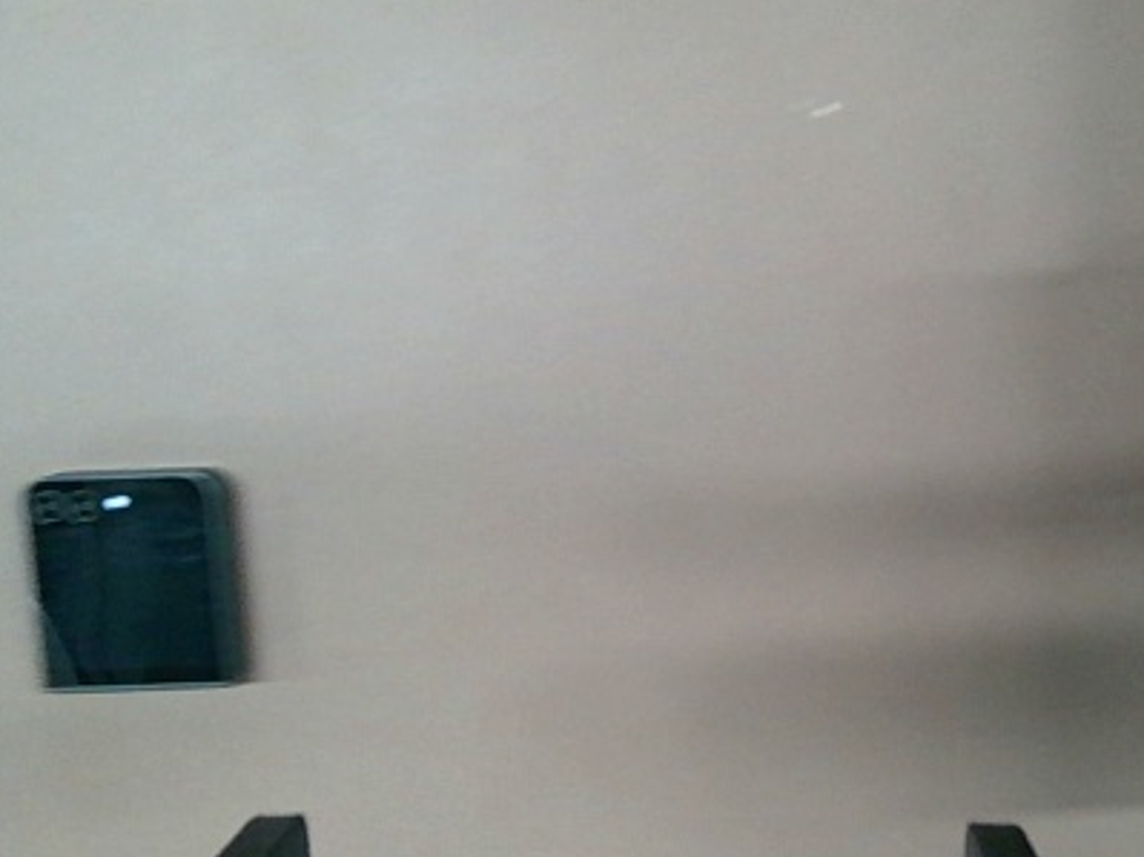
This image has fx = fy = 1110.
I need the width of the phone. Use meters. 0.076 m
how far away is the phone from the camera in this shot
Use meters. 0.420 m
